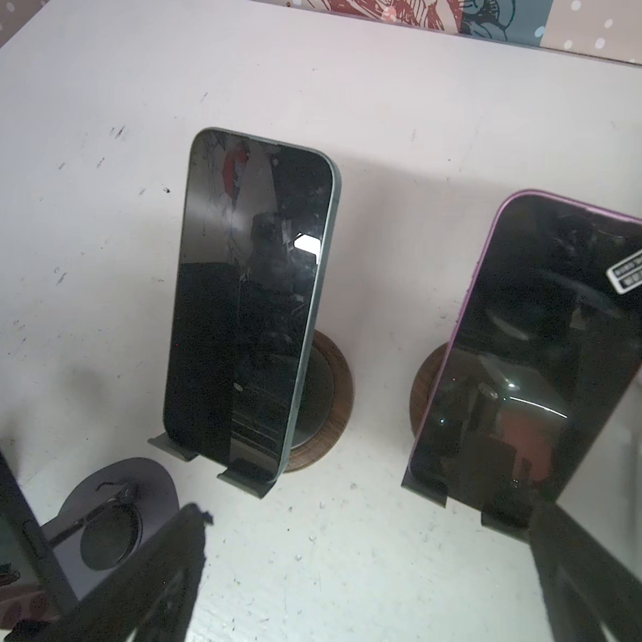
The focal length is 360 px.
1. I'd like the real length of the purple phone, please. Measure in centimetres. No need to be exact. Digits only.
15
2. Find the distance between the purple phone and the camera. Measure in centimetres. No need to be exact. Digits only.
14
